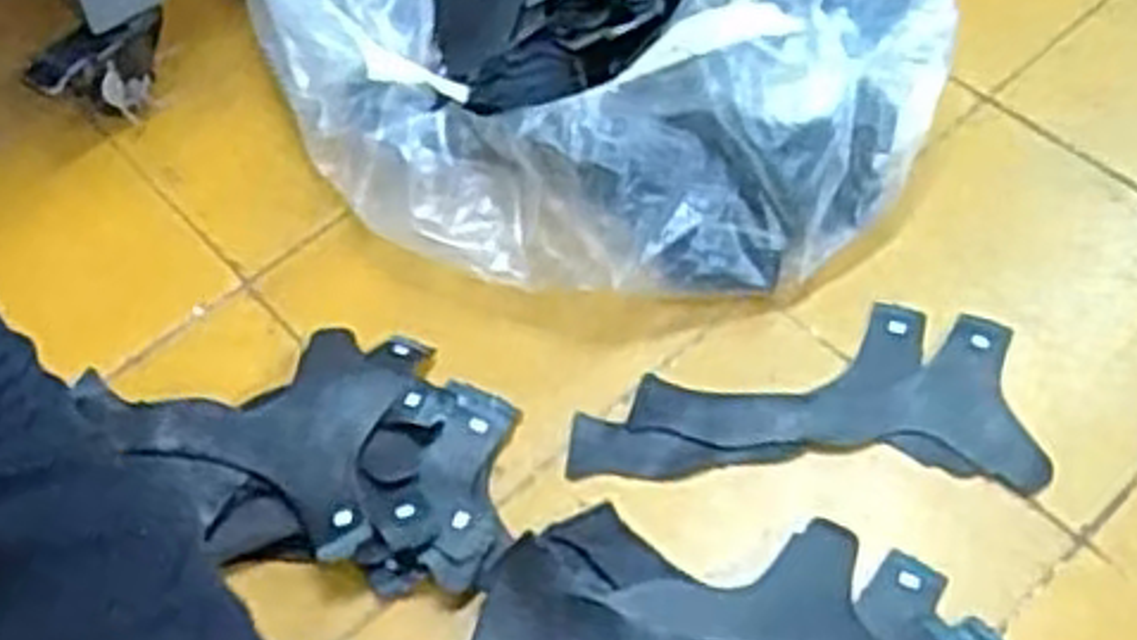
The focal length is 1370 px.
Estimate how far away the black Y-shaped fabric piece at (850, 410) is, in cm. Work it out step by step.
Endpoints: (568, 440), (1050, 459)
True span ≈ 24.6 cm
Apparent span = sqrt((1050 - 568)^2 + (459 - 440)^2) = 482 px
Distance from the camera = focal length * true span / apparent span = 1370 * 24.6 / 482 = 69.9 cm
